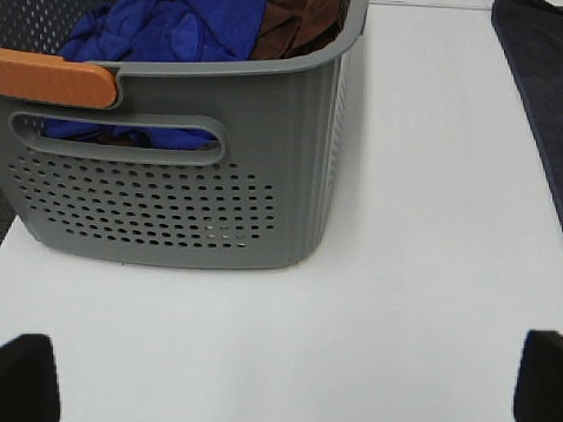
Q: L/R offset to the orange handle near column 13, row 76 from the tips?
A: Probably 13.5 cm left.
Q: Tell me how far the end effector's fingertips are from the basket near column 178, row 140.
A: 34.1 cm, roughly.
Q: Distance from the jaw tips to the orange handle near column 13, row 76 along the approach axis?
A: Roughly 20.1 cm ahead of the tips.
